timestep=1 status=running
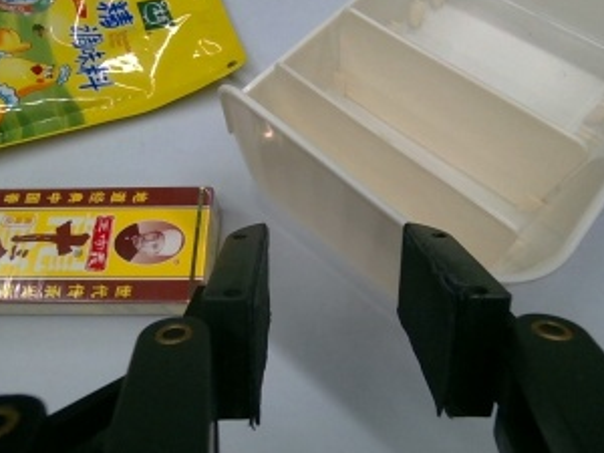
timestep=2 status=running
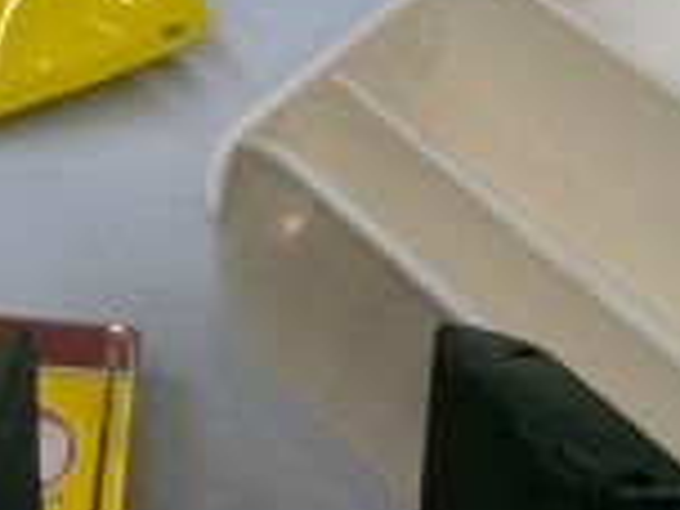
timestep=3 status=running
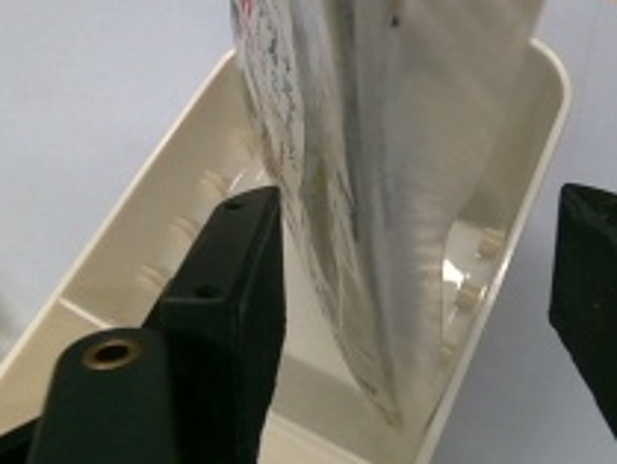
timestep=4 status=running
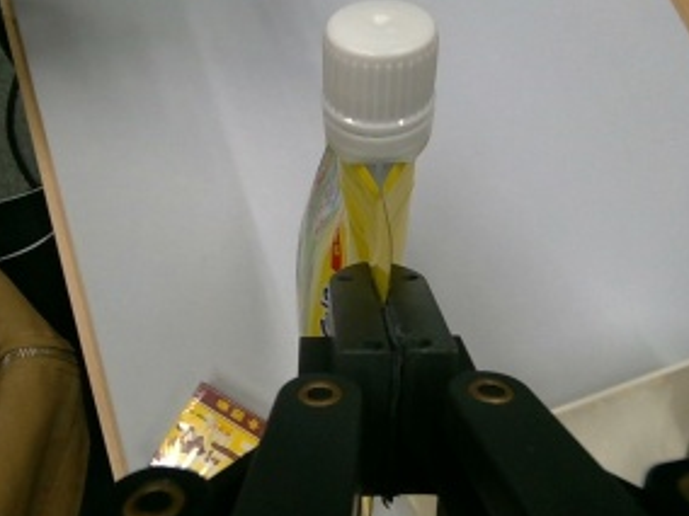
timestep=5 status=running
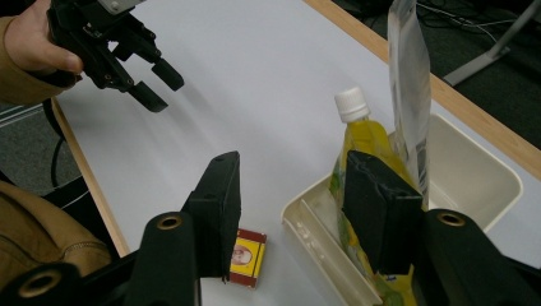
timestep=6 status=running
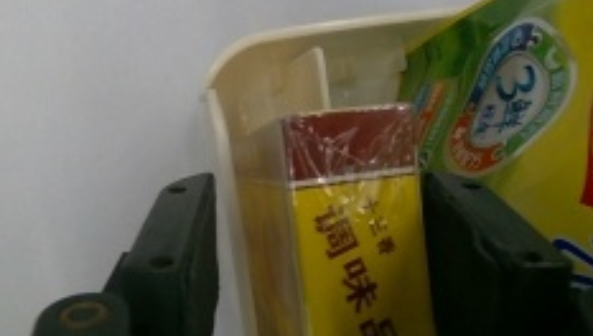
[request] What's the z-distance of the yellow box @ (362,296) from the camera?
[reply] 8.5 cm
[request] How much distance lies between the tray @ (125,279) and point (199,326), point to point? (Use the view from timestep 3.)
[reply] 20.3 cm
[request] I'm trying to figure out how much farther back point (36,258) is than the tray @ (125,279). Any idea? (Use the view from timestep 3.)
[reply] 4.3 cm
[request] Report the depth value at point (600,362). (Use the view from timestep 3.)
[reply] 8.4 cm
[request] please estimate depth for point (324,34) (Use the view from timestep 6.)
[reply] 16.8 cm
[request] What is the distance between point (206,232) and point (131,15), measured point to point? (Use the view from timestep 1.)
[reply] 17.7 cm
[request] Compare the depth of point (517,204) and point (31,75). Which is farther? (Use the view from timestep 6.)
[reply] Point (31,75)
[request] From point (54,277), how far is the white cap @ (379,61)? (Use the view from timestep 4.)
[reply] 44.3 cm
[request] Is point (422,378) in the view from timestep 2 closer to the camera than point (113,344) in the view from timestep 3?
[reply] No
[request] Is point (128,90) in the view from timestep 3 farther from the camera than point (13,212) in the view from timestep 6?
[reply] Yes
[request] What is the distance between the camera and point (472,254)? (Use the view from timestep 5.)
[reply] 5.6 cm
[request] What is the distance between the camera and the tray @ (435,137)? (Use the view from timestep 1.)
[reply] 23.4 cm
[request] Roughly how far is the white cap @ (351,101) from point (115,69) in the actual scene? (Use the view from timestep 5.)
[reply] 24.2 cm
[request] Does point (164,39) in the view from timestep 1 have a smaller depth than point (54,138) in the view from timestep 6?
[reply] No
